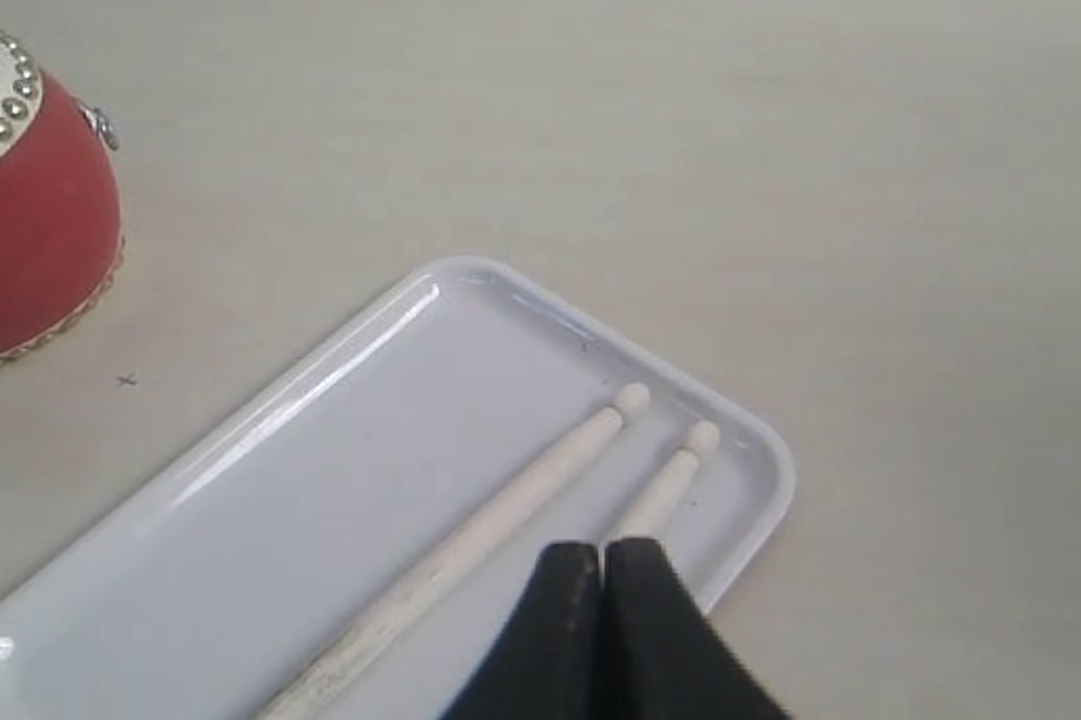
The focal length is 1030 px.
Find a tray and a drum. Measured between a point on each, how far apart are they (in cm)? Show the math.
Tray: pixel (175, 613), depth ≈ 36.8 cm
Drum: pixel (15, 187), depth ≈ 39.8 cm
Offset in the image plane ≈ 17.1 cm
Depth offset = 39.8 - 36.8 = 3.0 cm
Distance = √(offset in the image plane² + depth offset²) = √(17.1² + 3.0²) = 17.4 cm
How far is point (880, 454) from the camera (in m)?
0.391
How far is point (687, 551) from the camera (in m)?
0.370
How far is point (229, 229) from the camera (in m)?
0.494
